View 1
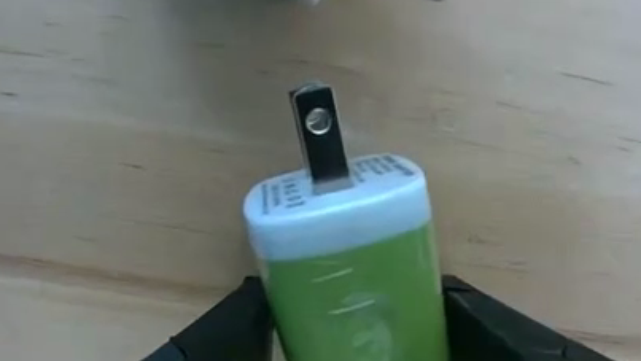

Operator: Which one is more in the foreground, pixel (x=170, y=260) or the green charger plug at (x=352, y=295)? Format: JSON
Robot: {"answer": "green charger plug at (x=352, y=295)"}
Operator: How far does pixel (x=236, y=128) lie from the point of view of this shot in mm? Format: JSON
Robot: {"answer_mm": 98}
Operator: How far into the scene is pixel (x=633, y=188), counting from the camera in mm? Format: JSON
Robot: {"answer_mm": 100}
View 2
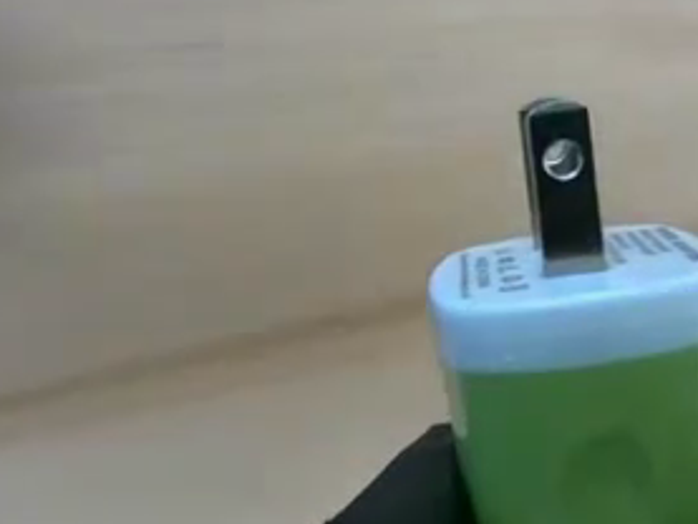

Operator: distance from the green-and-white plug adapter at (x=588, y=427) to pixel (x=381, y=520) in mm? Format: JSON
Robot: {"answer_mm": 21}
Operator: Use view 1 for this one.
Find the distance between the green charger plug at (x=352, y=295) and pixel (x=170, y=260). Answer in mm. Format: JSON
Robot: {"answer_mm": 44}
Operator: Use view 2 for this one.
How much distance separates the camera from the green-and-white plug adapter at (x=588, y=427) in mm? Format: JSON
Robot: {"answer_mm": 72}
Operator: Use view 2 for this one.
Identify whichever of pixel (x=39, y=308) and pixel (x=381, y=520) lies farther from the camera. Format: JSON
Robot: {"answer": "pixel (x=39, y=308)"}
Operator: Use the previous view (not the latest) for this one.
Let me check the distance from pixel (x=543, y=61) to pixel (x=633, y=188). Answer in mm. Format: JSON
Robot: {"answer_mm": 31}
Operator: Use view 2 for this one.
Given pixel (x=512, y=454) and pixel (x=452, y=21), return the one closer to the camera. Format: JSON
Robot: {"answer": "pixel (x=512, y=454)"}
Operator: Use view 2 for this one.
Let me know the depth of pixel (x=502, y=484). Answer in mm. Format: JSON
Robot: {"answer_mm": 77}
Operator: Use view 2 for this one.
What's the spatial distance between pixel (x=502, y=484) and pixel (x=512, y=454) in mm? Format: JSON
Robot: {"answer_mm": 4}
